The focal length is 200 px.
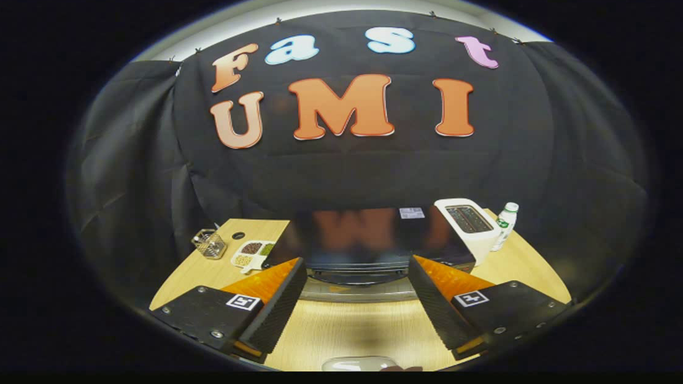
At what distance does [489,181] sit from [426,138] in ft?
1.254

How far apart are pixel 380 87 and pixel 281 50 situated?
45.6cm

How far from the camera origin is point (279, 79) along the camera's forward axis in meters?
0.660

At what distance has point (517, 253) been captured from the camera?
411 millimetres

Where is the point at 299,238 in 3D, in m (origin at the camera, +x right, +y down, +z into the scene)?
(-0.077, 0.098, 0.353)

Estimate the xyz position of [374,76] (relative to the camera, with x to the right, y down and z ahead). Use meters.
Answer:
(0.110, -0.481, 0.611)

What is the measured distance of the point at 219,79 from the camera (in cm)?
67.3

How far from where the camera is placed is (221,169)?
893 mm

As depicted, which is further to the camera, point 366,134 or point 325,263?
point 366,134

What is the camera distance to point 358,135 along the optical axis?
728 millimetres

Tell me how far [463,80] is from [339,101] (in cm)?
50.2

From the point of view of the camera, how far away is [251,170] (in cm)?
86.8

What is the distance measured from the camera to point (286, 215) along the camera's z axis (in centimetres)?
94.8

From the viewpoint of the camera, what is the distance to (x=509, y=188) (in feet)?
2.326

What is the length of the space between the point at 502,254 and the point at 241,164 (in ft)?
3.638

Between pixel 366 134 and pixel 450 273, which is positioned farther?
pixel 366 134

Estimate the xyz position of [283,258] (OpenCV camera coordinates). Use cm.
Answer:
(-9.4, 12.2, 29.8)

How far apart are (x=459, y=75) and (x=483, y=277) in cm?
79.7

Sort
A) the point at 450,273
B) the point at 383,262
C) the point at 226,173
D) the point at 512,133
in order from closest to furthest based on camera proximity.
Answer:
the point at 450,273, the point at 383,262, the point at 512,133, the point at 226,173

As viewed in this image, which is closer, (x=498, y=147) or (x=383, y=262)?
(x=383, y=262)

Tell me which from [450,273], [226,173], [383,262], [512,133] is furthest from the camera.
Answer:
[226,173]

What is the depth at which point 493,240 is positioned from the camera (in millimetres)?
338

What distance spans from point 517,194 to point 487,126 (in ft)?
1.428
